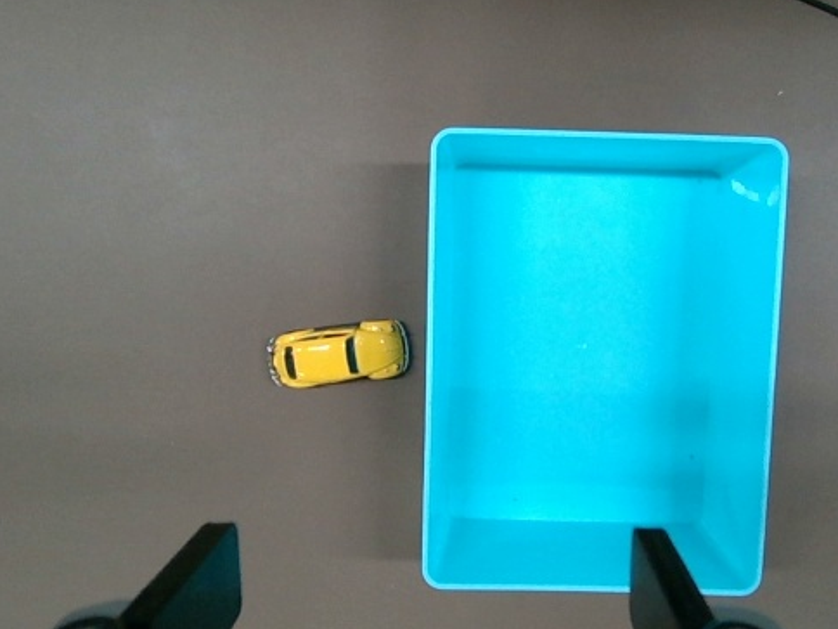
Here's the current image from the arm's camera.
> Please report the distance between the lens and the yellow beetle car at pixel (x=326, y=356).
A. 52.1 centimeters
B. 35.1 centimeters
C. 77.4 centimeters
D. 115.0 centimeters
A
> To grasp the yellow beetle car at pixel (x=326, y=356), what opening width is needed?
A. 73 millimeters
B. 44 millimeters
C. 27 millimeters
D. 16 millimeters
B
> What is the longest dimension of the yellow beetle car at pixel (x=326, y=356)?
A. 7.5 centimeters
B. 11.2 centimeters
B
